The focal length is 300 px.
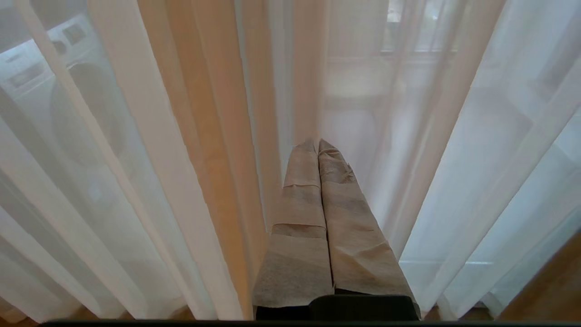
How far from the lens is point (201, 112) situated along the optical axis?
55.4 cm

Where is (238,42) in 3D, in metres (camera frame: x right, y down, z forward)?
(-0.092, -0.210, 0.493)

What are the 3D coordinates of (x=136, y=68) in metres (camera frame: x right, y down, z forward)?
(-0.273, -0.172, 0.509)

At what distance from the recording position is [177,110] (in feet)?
1.813

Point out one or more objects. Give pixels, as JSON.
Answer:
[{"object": "sheer curtain", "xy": [454, 159]}, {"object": "washing machine", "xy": [91, 100]}]

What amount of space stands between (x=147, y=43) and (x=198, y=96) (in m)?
0.116

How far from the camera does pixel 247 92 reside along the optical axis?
554mm

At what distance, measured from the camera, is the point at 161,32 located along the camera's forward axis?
0.475 meters

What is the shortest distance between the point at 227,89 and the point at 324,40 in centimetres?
19.1

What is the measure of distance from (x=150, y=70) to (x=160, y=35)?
6.7 cm

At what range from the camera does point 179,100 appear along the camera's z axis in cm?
54.2

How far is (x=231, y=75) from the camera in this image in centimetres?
52.1

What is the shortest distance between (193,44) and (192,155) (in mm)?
223

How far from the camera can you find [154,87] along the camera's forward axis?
0.528 metres

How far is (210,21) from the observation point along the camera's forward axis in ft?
1.524
